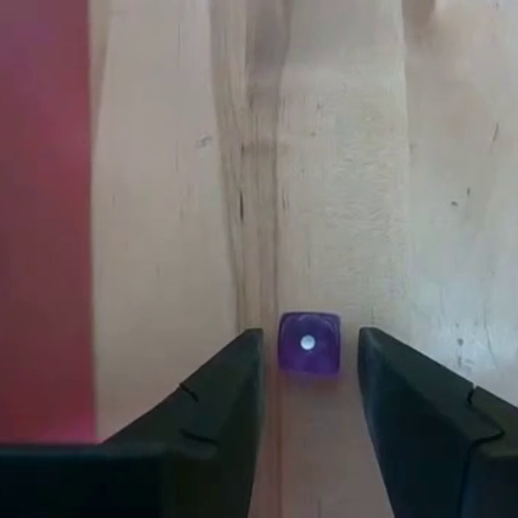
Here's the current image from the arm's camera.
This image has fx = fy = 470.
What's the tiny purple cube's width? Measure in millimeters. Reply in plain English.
The tiny purple cube: about 14 mm.

